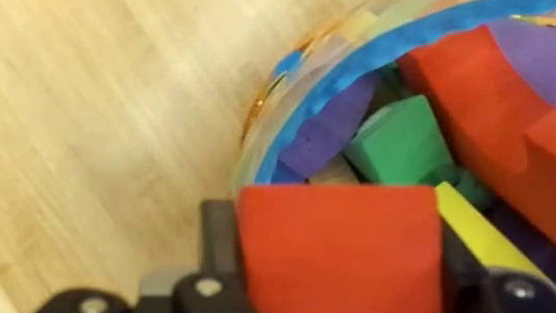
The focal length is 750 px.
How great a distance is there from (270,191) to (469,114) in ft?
0.756

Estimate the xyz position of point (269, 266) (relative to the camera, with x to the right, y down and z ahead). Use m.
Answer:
(-0.002, 0.020, 0.139)

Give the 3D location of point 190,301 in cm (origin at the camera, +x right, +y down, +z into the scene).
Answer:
(-1.4, 2.3, 12.0)

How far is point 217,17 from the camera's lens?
56.7 cm

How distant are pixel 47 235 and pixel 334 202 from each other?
473 millimetres

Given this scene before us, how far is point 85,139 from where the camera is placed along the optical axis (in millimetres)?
566

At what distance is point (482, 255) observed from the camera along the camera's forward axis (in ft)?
1.154

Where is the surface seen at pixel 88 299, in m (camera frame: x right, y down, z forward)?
(-0.030, 0.022, 0.115)

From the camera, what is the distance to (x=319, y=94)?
293mm

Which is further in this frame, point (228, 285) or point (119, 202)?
point (119, 202)

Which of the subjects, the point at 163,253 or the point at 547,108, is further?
the point at 163,253

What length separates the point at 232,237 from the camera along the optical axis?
0.479ft

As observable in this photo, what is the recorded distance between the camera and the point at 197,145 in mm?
576

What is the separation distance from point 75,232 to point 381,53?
1.174 feet

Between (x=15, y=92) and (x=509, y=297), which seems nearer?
(x=509, y=297)

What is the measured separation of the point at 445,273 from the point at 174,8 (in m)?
0.452

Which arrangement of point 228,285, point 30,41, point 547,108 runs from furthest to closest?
point 30,41 → point 547,108 → point 228,285

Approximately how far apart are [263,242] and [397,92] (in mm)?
281

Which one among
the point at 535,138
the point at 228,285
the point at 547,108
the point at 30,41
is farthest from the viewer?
the point at 30,41

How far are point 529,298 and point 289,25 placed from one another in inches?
18.16

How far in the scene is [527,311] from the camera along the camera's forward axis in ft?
0.411

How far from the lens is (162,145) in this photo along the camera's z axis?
0.573 m

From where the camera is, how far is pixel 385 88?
1.356 feet
